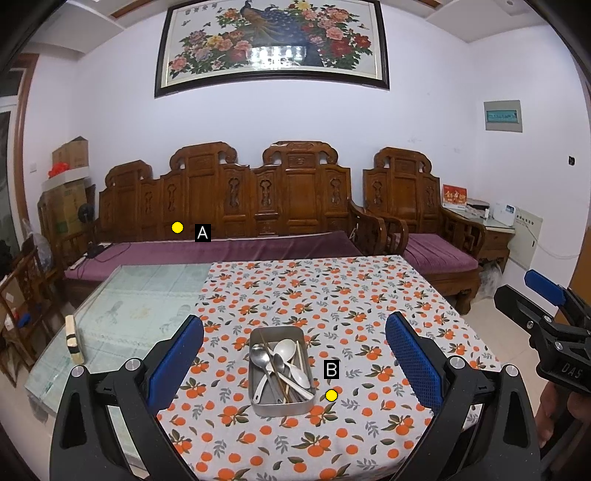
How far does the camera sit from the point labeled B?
I'd say 39 centimetres.
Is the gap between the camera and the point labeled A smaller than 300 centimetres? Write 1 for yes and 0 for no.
1
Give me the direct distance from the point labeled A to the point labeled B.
About 153 centimetres.
